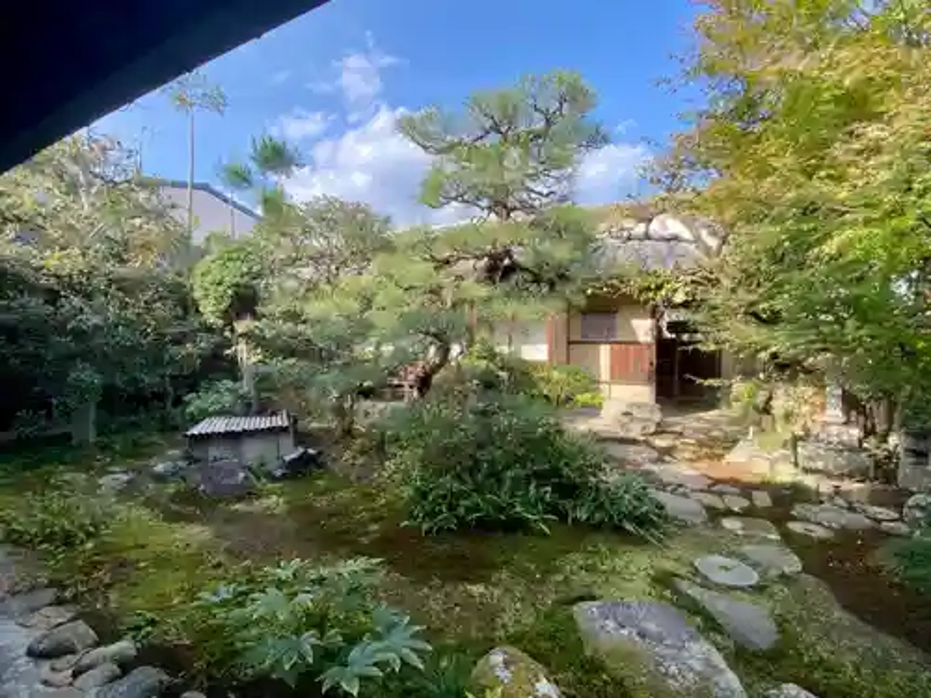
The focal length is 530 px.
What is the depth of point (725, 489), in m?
4.75
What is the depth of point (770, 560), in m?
3.31
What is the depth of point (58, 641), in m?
2.29
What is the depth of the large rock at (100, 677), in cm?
206.1
